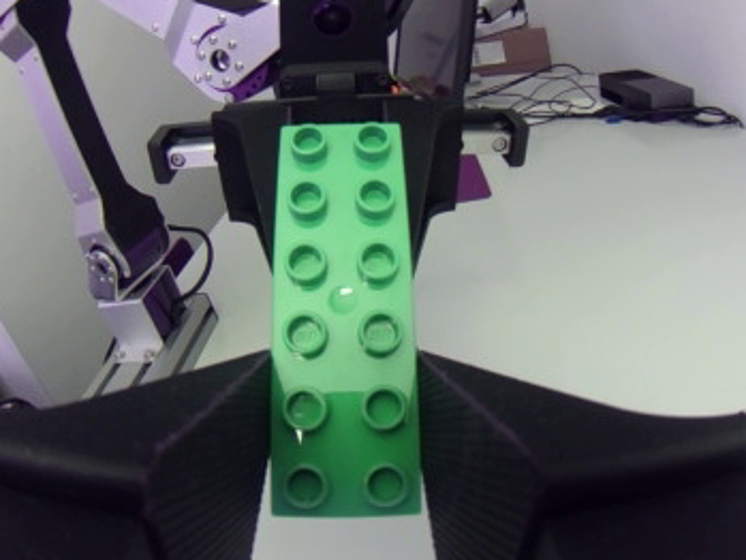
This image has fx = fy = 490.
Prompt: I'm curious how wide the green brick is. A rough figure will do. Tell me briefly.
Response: Close to 3 centimetres.

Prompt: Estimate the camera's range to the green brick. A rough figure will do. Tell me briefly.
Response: 10 centimetres or so.

